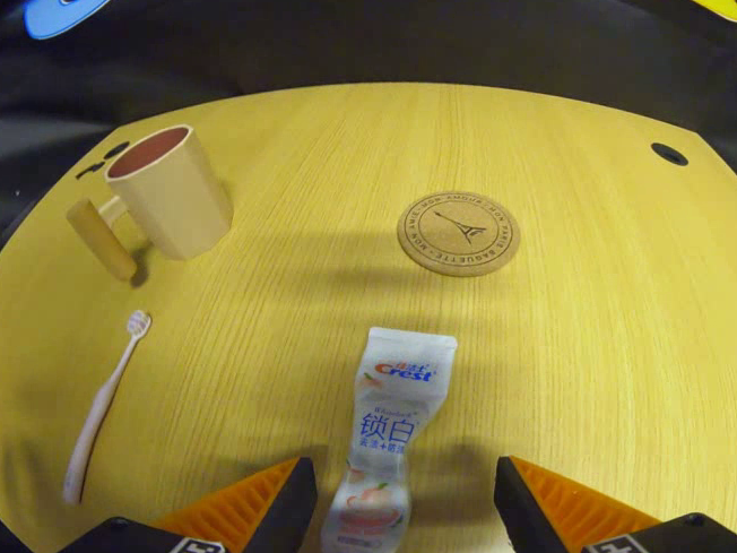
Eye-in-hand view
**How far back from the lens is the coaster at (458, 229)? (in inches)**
The depth is 10.4 in.

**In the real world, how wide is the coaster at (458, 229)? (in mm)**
It measures about 90 mm.

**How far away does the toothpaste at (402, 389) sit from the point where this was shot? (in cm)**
18.3 cm or so.

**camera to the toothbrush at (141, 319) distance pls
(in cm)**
Maybe 22.5 cm.

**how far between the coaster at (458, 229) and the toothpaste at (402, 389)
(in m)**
Approximately 0.147 m.

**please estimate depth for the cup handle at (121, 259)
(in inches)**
It's roughly 8.3 in from the lens.

